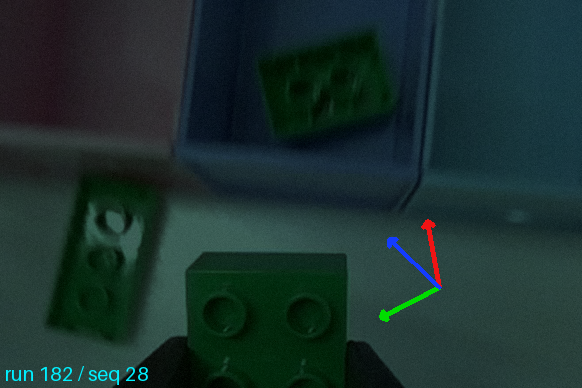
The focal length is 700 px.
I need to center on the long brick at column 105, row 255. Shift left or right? left
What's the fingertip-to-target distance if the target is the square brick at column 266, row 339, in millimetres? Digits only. 15
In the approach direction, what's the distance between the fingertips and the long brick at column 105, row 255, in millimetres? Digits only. 98
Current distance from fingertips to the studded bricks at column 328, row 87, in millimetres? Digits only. 136
